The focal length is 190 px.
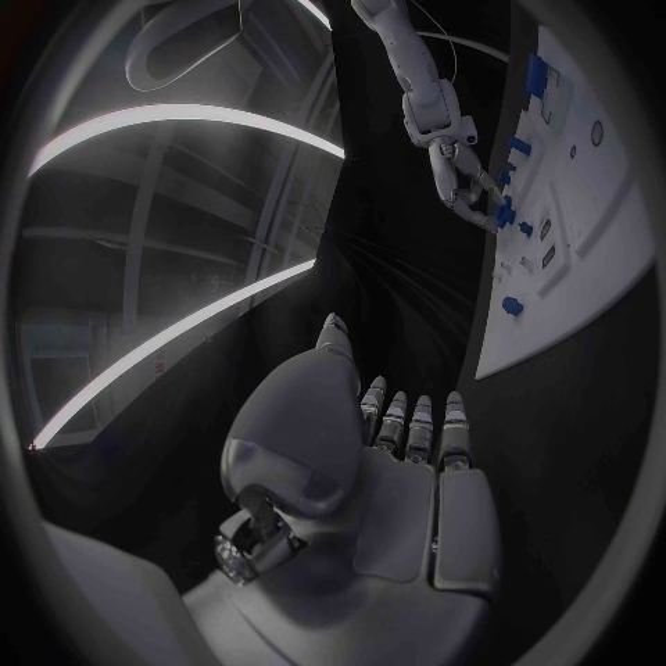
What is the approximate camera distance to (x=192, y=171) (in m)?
1.31

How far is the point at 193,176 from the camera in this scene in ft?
4.44
